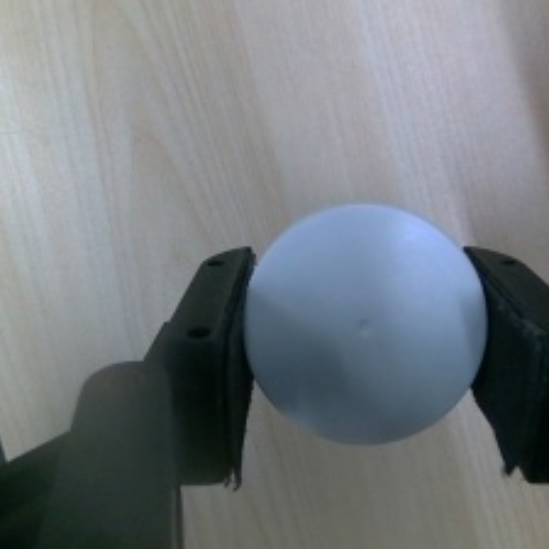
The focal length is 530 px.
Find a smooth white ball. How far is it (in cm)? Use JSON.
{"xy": [364, 301], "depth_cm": 8.3}
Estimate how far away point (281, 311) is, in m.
0.085
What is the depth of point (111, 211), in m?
0.160
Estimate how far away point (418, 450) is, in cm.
15.7
